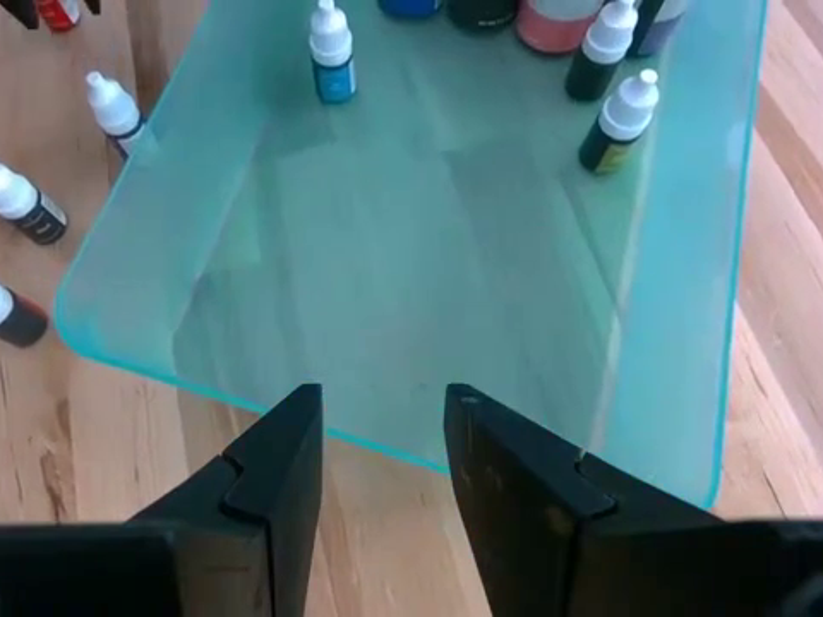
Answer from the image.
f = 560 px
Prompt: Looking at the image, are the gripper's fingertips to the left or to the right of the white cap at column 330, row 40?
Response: right

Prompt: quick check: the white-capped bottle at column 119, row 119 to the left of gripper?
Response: yes

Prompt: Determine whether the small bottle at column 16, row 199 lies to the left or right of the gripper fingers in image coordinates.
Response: left

